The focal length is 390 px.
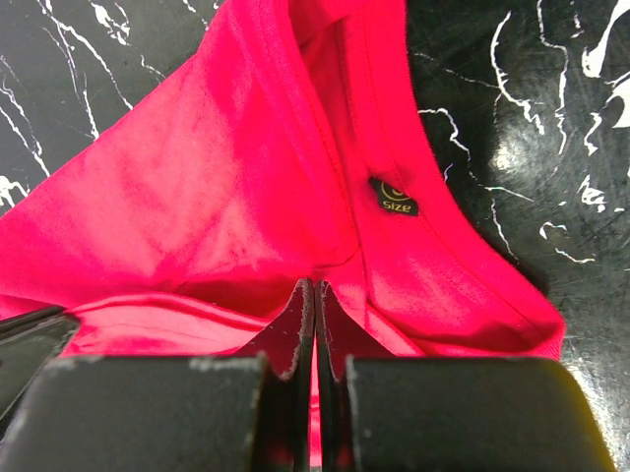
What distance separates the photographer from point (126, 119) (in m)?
0.172

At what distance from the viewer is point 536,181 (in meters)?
0.138

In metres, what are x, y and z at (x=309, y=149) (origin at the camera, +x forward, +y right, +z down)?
(0.140, -0.003, -0.033)

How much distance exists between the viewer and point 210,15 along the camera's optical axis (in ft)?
0.493

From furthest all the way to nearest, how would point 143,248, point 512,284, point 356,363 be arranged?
point 143,248
point 512,284
point 356,363

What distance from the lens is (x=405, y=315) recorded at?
0.555 ft

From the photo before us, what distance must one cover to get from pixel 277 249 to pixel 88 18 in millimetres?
132

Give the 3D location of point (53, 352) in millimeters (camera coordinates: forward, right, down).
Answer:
(206, -143, 61)

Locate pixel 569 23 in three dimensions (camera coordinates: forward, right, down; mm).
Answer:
(117, 77, -67)

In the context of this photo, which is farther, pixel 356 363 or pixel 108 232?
pixel 108 232

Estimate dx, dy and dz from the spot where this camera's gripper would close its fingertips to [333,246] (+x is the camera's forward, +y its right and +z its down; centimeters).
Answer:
(0.8, 0.8, -1.7)

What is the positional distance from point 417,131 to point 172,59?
0.108 metres

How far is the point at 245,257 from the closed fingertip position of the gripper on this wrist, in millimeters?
38

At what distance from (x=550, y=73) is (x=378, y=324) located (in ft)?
0.376

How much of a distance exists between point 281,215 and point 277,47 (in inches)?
2.41

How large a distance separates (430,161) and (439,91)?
24 millimetres

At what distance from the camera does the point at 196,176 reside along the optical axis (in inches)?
6.52

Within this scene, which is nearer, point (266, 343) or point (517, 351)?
point (266, 343)

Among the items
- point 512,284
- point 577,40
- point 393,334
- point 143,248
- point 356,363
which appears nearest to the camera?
point 356,363

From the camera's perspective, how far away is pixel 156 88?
16.3 cm

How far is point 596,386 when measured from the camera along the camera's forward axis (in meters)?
0.162

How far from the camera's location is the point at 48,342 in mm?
203

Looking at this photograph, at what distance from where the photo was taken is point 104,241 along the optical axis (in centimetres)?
20.6

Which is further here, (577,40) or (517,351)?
(517,351)

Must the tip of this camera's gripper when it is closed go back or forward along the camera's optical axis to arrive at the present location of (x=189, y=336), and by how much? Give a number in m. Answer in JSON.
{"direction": "forward", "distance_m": 0.057}

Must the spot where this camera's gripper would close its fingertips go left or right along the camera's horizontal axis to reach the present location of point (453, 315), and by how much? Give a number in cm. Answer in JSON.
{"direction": "right", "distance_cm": 5.8}

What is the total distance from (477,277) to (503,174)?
41mm
